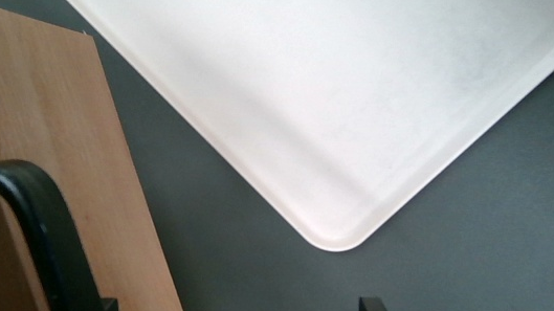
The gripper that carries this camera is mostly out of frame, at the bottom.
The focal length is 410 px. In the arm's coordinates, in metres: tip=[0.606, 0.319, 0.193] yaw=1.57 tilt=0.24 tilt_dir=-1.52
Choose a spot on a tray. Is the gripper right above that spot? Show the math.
Tray: pixel (341, 50)
Where the gripper would land: (308, 193)
Error right in the picture ≈ 0.028 m
Error up in the picture ≈ 0.119 m
Picture right, in the arm's axes = (cos(yaw), sin(yaw)) = (cos(1.57), sin(1.57)) = (0.001, 1.000)
Picture up, in the arm's axes = (-sin(yaw), cos(yaw)) = (-1.000, 0.001)
Move = error right × picture right + error up × picture up = 0.028 × (0.001, 1.000) + 0.119 × (-1.000, 0.001) = (-0.119, 0.028) m
Goal = tip + move = (0.606, 0.319) + (-0.119, 0.028) = (0.487, 0.347) m
Length of the move = √((-0.119)² + 0.028²) = 0.122 m
Lined up (within 0.02 m)? 0.122 ≥ 0.02, so no
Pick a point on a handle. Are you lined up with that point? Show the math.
Handle: pixel (42, 238)
Where the gripper would land: (308, 193)
Error right in the picture ≈ -0.035 m
Error up in the picture ≈ 0.042 m (measured parallel to the ground, though from here the point appears below the landing spot)
Picture right, in the arm's axes = (cos(yaw), sin(yaw)) = (cos(1.57), sin(1.57)) = (0.001, 1.000)
Picture up, in the arm's axes = (-sin(yaw), cos(yaw)) = (-1.000, 0.001)
Move = error right × picture right + error up × picture up = -0.035 × (0.001, 1.000) + 0.042 × (-1.000, 0.001) = (-0.042, -0.035) m
Goal = tip + move = (0.606, 0.319) + (-0.042, -0.035) = (0.564, 0.284) m
Length of the move = √((-0.042)² + (-0.035)²) = 0.055 m
Lined up (within 0.02 m)? 0.055 ≥ 0.02, so no
